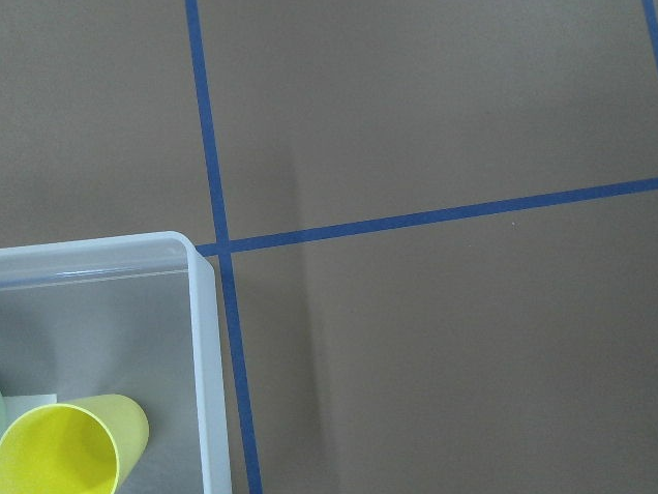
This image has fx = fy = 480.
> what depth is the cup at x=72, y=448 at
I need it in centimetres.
Its depth is about 35.8 cm.
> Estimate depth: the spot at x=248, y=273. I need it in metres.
I'd say 0.393 m.
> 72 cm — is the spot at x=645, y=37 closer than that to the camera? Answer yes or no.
yes
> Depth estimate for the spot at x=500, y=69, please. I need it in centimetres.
I'd say 41.8 cm.
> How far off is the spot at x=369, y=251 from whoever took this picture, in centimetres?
39.8 cm or so.
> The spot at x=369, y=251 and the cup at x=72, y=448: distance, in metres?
They're about 0.272 m apart.
